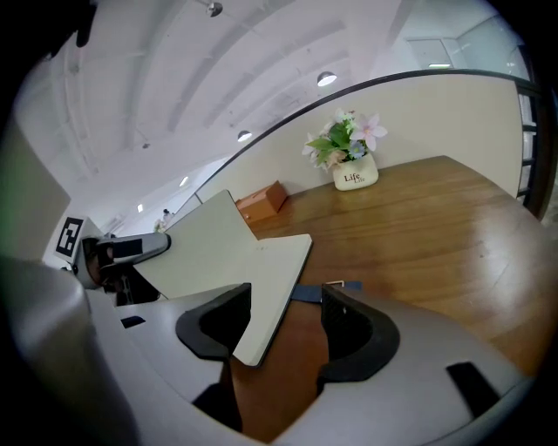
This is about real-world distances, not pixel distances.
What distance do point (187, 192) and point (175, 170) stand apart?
134.9 centimetres

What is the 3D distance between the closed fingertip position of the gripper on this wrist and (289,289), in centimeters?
6.6

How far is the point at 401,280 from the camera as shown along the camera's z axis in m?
0.10

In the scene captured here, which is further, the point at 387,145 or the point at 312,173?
the point at 312,173

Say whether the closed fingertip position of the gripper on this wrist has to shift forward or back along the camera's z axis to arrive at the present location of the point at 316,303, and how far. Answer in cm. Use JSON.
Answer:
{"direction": "forward", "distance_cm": 3.0}

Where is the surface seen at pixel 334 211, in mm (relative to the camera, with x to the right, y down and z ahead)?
(106, -20, 284)

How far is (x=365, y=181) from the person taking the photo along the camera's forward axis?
293 mm

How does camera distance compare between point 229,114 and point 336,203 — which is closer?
point 336,203

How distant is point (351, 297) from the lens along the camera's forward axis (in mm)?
65

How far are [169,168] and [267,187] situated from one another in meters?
4.43

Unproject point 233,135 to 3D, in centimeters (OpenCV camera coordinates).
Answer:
(-196.3, -309.9, 410.7)

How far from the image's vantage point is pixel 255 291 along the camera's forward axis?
0.587ft

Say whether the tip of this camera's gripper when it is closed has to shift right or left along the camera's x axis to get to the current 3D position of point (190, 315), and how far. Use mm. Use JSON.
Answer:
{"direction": "left", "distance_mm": 38}

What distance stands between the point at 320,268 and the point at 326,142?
0.28 metres

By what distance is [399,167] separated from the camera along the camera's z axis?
0.29 m

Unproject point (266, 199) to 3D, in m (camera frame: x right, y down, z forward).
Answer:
(-0.067, -0.069, 0.419)

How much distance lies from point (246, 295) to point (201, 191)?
2.986 ft

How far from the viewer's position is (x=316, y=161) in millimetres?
321

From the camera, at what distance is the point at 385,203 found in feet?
0.70

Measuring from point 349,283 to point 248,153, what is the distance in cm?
56.2

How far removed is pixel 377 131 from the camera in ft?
0.61

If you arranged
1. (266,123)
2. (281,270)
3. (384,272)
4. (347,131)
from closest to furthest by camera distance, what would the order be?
(384,272), (281,270), (347,131), (266,123)

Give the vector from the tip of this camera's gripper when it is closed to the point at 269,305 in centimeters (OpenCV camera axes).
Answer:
(-1.5, 5.5, 4.2)

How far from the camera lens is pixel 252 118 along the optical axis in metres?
4.16

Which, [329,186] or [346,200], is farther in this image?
[329,186]

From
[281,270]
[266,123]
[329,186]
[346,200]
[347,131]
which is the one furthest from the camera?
[266,123]

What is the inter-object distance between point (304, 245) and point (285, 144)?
382 mm
